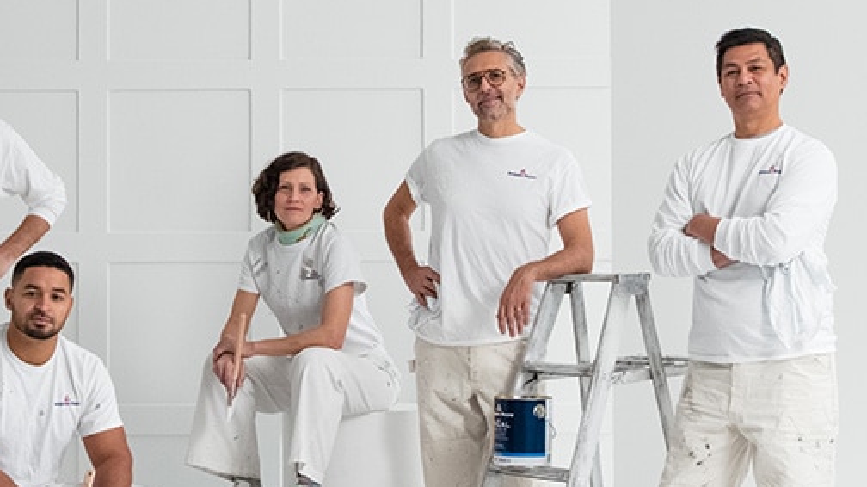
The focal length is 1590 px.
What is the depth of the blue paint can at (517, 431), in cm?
414.8
